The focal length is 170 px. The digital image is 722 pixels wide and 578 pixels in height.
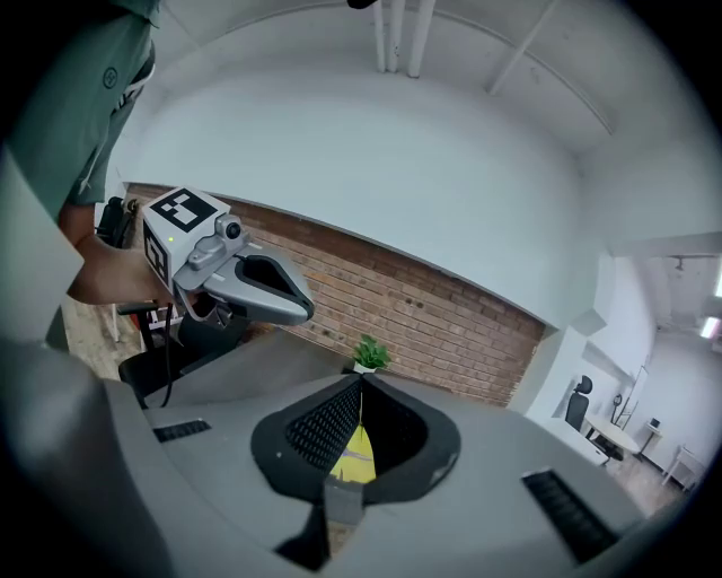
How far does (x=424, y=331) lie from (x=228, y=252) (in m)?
1.025

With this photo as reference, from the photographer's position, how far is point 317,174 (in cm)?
80.8

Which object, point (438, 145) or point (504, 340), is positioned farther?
point (504, 340)

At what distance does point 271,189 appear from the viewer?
0.813 meters

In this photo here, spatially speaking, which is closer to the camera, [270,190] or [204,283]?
[204,283]

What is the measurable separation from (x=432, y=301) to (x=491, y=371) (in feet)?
2.466

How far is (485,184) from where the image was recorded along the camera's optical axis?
794 millimetres

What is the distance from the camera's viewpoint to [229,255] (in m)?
0.153

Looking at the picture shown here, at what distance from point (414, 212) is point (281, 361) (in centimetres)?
95.0

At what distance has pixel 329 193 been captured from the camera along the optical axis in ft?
2.668

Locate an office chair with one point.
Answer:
[583, 399]

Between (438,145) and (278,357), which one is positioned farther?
(438,145)

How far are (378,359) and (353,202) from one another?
2.539ft

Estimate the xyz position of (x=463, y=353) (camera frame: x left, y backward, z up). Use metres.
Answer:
(-0.659, -1.008, -0.418)

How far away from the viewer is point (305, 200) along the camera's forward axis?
32.12 inches

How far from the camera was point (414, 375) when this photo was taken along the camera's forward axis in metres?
1.012

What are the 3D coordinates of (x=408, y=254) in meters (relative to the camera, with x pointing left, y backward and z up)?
(-0.229, -0.837, 0.180)

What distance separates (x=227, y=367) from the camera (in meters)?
0.498
